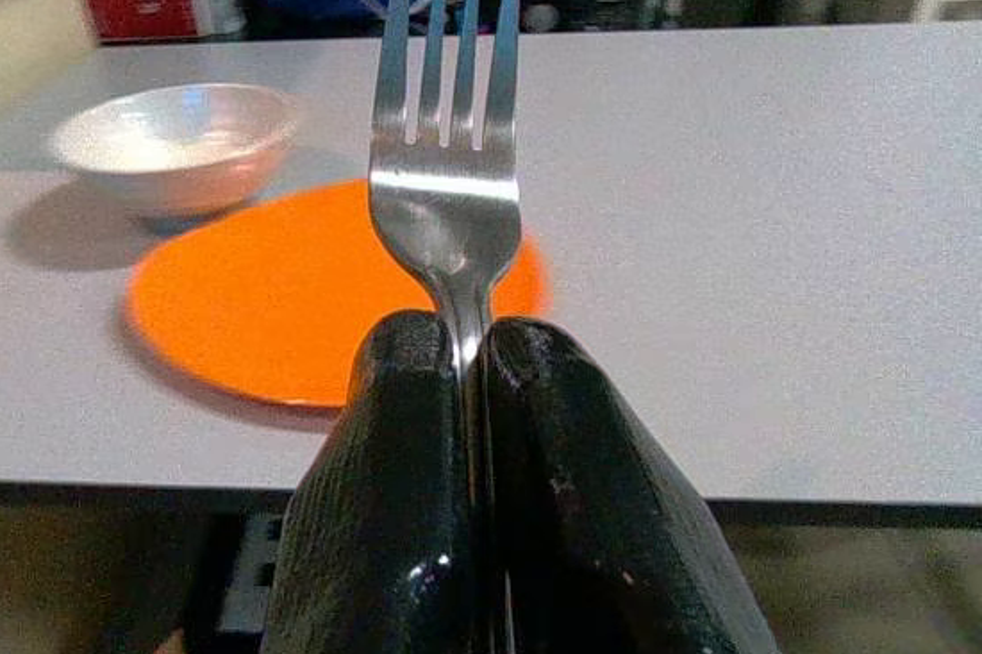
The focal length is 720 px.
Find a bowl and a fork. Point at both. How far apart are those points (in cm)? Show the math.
Bowl: pixel (183, 150), depth ≈ 51.3 cm
Fork: pixel (443, 199), depth ≈ 11.9 cm
Difference across the image ≈ 18.8 cm
Depth difference = 51.3 - 11.9 = 39.4 cm
Total distance = √(difference across the image² + depth difference²) = √(18.8² + 39.4²) = 43.7 cm
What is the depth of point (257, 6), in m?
0.95
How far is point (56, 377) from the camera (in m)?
0.34
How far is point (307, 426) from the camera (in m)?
0.30
